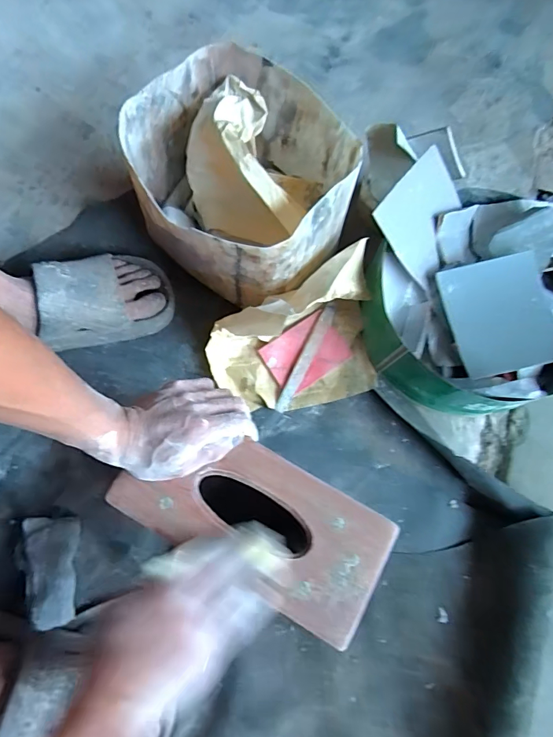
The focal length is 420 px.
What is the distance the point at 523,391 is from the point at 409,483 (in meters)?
0.170

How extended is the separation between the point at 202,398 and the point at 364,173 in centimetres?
38.7

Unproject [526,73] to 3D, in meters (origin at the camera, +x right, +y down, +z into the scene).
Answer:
(0.411, -0.486, 0.694)

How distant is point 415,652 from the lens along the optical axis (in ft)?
1.529

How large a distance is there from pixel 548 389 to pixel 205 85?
51.3 cm

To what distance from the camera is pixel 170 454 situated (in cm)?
38.1

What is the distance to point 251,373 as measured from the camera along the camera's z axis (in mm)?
529

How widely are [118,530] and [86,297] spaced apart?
270 millimetres

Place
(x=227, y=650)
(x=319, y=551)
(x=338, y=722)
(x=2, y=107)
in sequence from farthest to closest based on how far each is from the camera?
1. (x=2, y=107)
2. (x=338, y=722)
3. (x=319, y=551)
4. (x=227, y=650)

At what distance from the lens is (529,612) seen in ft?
1.485

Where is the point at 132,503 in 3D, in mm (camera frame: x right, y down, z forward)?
(-138, 129, 404)

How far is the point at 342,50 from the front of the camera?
69.4 centimetres

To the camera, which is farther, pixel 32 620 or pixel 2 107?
pixel 2 107

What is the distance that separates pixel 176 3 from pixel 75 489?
0.781 meters

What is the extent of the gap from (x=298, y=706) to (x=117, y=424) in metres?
0.352

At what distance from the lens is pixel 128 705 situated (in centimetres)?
30.3

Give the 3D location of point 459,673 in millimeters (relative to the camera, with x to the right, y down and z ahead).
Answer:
(197, 329, 455)

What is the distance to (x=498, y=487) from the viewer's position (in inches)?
19.66

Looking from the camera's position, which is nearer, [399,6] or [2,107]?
[2,107]

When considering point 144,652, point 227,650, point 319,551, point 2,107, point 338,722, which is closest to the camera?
point 144,652

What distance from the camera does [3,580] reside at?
45.6 cm

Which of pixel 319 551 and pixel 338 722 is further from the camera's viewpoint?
pixel 338 722

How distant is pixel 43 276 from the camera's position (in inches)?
18.70
